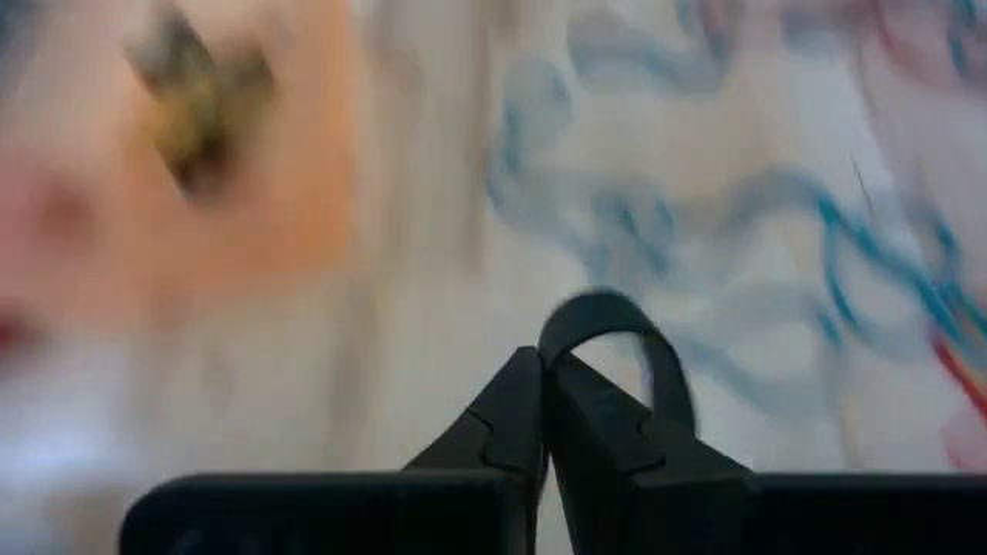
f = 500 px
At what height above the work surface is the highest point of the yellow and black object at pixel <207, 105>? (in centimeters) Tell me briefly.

It reaches 2.1 cm.

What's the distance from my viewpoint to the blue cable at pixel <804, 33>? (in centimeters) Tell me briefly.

Looks like 25.5 cm.

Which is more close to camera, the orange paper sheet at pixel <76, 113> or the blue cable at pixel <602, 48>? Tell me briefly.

the blue cable

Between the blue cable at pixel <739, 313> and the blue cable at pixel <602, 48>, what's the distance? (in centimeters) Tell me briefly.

That's roughly 17.0 cm.

